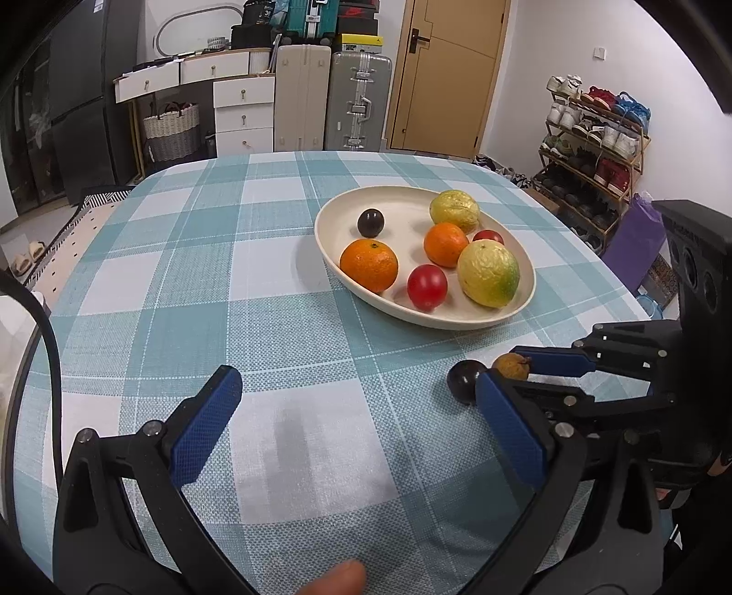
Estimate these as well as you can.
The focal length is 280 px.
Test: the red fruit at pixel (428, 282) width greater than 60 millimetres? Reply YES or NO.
NO.
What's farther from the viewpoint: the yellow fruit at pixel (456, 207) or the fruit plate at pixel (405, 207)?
fruit plate
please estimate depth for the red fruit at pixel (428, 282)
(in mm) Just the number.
210
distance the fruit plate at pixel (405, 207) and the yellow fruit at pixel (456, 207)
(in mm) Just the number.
79
